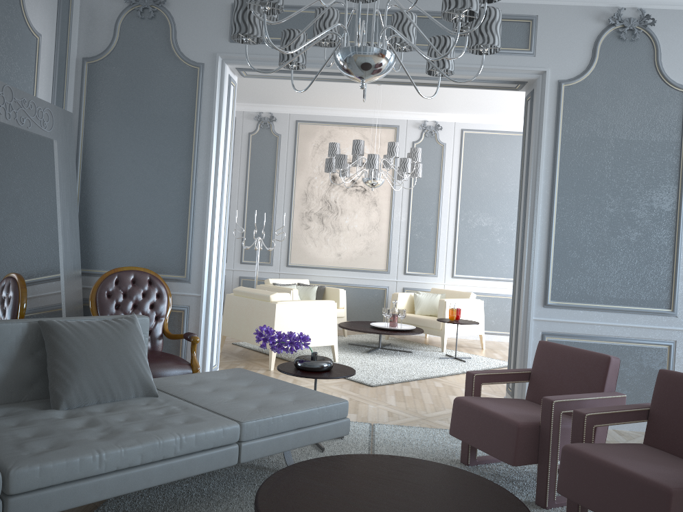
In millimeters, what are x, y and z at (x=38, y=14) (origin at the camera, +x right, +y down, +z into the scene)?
(-1781, -1416, 3553)

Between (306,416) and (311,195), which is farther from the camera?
(311,195)

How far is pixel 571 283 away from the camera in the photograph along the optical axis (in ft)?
12.6

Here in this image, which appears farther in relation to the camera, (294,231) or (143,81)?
(294,231)

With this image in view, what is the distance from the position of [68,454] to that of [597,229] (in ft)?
10.7

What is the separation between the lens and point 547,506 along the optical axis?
253cm

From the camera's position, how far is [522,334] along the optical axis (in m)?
3.89

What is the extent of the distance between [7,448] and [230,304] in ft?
12.0

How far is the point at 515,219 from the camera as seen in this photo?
7.46m

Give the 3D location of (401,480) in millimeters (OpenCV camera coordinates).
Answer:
(209, 785, 2142)

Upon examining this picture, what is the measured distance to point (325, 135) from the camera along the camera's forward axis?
758cm

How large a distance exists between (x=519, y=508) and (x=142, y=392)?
1.50 metres

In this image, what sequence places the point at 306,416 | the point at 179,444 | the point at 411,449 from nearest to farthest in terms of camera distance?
the point at 179,444, the point at 306,416, the point at 411,449

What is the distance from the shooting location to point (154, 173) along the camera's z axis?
4007 millimetres

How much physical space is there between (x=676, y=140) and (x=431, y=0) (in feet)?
5.84

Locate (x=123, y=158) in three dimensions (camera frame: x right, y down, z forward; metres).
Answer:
(-1.44, -0.64, 4.02)

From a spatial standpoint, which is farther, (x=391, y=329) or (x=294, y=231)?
(x=294, y=231)

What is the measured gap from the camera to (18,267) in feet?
10.8

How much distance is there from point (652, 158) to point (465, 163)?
373cm

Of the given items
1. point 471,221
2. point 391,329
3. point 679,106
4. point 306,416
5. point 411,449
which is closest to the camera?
point 306,416

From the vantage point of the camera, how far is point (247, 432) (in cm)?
228

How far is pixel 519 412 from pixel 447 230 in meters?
4.93

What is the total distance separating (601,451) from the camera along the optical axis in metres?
2.21
